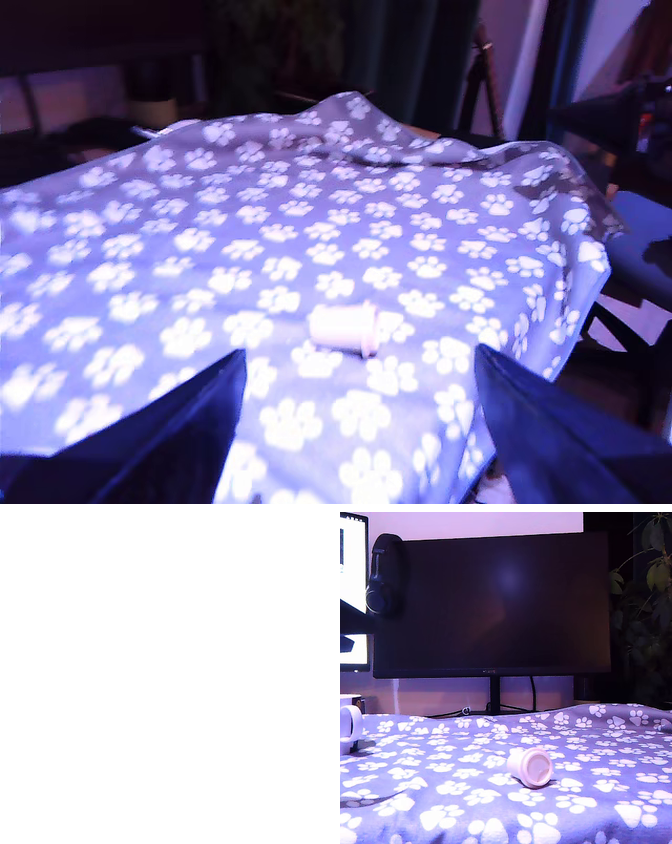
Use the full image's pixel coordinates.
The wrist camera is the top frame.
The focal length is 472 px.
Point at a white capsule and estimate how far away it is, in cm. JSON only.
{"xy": [343, 329], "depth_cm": 31.5}
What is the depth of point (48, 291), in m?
0.348
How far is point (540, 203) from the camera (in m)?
0.489
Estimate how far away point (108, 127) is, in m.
0.618
